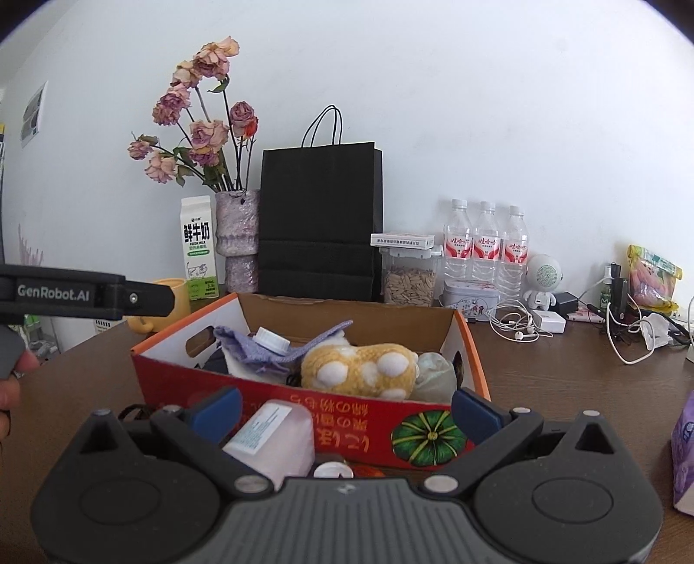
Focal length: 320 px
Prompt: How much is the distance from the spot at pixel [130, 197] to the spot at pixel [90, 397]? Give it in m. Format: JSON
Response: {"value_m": 0.855}

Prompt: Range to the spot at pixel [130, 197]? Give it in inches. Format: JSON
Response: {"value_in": 33.8}

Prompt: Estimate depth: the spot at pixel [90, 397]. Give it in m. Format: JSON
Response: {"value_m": 0.297}

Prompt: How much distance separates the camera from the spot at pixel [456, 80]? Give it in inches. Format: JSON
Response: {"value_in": 21.7}

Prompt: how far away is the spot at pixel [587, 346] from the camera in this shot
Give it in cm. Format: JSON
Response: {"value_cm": 46.0}

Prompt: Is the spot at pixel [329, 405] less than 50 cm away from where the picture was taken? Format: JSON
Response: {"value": true}

